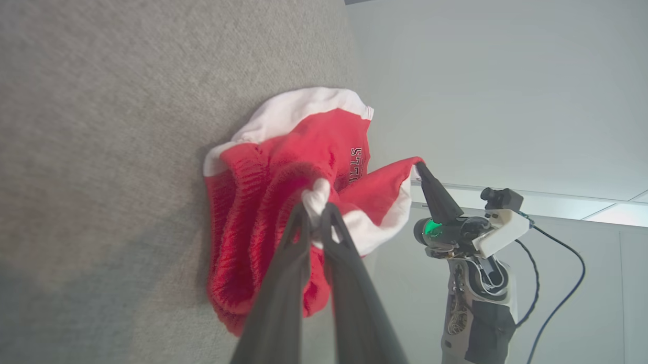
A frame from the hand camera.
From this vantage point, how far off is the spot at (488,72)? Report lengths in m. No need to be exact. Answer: 0.66 meters
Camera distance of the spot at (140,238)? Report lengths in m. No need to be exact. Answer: 0.10 meters
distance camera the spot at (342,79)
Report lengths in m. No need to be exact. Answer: 0.33 meters
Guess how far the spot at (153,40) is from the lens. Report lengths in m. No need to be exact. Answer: 0.10 meters
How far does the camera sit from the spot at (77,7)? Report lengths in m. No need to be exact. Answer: 0.07 meters
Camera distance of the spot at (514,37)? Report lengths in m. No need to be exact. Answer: 0.57 meters
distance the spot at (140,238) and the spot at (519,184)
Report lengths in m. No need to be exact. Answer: 1.39 meters
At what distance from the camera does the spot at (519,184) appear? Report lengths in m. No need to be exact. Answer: 1.12 meters
